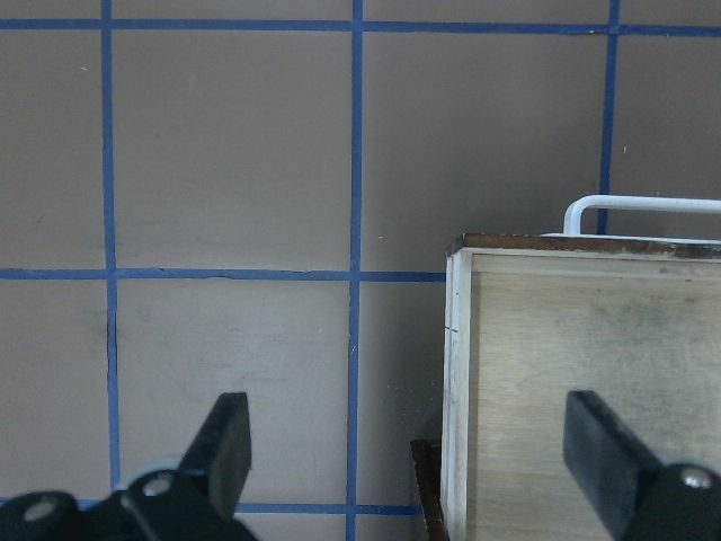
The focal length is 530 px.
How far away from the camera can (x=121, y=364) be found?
52.3 cm

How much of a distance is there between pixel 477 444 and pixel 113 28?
1.629 ft

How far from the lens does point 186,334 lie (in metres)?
0.52

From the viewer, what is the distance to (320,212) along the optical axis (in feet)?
1.68

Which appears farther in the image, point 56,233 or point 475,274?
point 56,233

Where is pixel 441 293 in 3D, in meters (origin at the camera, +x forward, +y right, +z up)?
(0.517, 0.070, -0.024)

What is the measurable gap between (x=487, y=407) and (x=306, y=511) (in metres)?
0.24

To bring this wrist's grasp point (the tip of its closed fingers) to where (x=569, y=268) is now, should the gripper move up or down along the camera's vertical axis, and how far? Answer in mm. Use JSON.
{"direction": "up", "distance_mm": 39}

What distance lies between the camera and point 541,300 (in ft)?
1.34

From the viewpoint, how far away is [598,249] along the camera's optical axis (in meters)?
0.34

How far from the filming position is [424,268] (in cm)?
51.5

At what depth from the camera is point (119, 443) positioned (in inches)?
20.83

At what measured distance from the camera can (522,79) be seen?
0.50 meters

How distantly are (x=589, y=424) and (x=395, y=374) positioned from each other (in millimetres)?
404

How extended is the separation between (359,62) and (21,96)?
0.33 m

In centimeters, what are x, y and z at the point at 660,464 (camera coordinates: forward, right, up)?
(10.7, 6.0, -4.0)

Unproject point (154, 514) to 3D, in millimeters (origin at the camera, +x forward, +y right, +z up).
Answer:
(88, -36, -41)

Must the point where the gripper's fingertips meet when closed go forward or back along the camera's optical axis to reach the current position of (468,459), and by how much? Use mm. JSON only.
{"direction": "forward", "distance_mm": 241}

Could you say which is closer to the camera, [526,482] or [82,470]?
[526,482]

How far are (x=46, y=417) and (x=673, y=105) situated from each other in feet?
2.26

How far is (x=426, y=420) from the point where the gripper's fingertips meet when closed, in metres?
0.39

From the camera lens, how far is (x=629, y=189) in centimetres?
50.9

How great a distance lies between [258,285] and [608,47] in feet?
1.33

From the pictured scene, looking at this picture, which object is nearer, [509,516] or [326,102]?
[509,516]

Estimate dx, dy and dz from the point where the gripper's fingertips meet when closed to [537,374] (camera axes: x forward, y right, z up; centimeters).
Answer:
(24.5, 11.8, -4.2)
